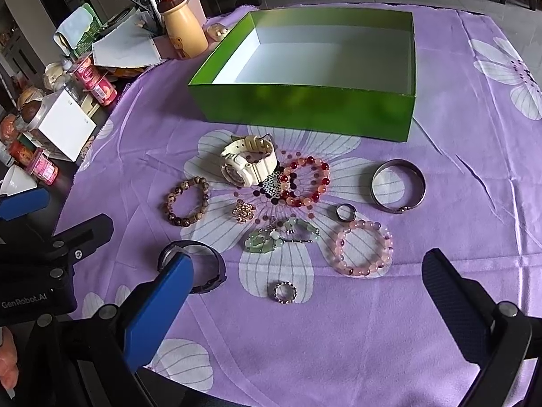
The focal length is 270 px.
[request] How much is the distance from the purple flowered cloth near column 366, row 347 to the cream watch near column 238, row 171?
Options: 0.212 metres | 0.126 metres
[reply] 0.212 metres
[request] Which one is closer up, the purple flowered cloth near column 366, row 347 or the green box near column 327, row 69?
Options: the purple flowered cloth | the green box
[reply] the purple flowered cloth
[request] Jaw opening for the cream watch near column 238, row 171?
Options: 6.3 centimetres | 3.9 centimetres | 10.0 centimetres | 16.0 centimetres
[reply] 6.3 centimetres
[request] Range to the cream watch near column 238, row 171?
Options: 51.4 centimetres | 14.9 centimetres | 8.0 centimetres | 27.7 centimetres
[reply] 27.7 centimetres
